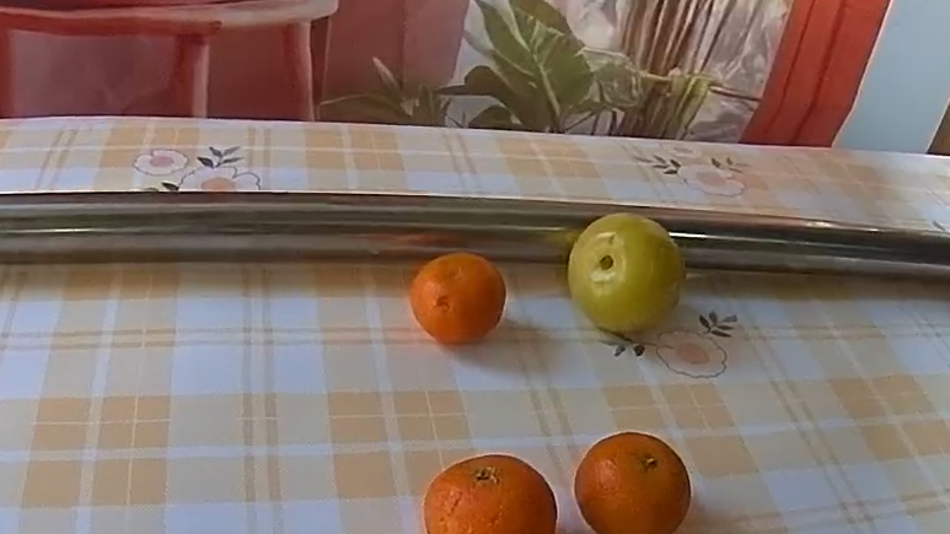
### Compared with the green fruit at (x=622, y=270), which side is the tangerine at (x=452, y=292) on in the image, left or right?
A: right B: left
B

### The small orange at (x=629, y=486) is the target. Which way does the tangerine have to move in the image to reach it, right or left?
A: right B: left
A

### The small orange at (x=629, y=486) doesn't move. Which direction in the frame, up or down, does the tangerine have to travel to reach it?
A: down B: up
A

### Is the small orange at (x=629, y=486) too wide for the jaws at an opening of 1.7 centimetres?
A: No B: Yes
B

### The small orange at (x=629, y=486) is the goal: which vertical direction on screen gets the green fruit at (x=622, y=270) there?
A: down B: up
A

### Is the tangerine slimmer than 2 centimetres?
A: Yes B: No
B

